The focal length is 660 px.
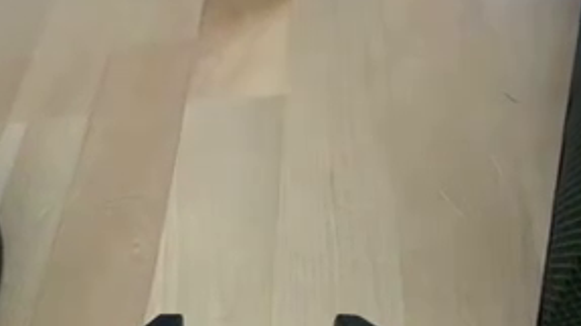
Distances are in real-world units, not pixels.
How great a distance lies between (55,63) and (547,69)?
0.794 feet

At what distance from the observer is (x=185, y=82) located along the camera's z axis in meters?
0.328

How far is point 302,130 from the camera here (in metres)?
0.298

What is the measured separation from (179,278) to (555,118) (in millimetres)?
168

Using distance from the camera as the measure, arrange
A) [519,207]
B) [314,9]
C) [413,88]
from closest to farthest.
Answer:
1. [519,207]
2. [413,88]
3. [314,9]

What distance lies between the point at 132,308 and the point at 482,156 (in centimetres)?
15.3

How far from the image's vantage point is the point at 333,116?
0.302m

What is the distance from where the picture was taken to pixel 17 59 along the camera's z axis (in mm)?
355

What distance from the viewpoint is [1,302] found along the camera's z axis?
0.250 meters

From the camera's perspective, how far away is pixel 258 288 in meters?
0.246

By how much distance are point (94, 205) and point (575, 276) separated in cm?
18.7

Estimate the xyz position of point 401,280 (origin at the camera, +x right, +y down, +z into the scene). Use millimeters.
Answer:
(40, 43, 244)

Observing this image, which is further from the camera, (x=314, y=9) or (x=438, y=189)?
(x=314, y=9)

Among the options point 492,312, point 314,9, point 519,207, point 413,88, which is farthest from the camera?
point 314,9

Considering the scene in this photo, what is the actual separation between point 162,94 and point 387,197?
0.409 ft

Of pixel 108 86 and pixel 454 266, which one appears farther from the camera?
pixel 108 86

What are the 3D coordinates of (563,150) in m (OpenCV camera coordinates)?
(0.104, -0.004, 0.271)

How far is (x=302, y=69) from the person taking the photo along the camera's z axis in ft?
1.064

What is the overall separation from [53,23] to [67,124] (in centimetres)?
8.9

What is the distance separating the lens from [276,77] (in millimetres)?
323

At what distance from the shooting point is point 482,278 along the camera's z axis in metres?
0.241

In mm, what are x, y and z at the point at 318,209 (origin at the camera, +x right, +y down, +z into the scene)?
(11, 19, 268)
